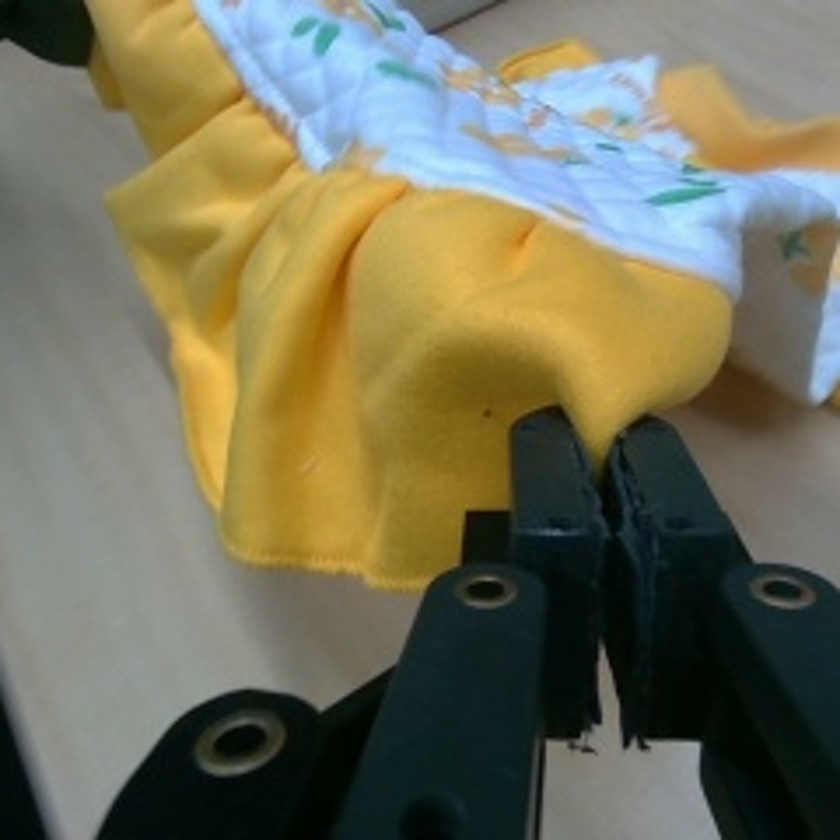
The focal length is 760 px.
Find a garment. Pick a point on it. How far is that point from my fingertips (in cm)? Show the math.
Where the fingertips would meet: pixel (580, 463), depth ~ 11.2 cm
Garment: pixel (393, 306), depth ~ 10.4 cm
Ahead = object depth - fingertip depth = 10.4 - 11.2 = -0.8 cm
Right of the fingertips ~ -2.6 cm
Down from the fingertips ~ -2.2 cm
Total distance = sqrt(ahead**2 + right**2 + down**2) = sqrt((-0.8)**2 + (-2.6)**2 + (-2.2)**2) = 3.5 cm
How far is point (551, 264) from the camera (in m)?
0.111
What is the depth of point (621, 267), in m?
0.118
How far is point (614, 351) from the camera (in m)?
0.104
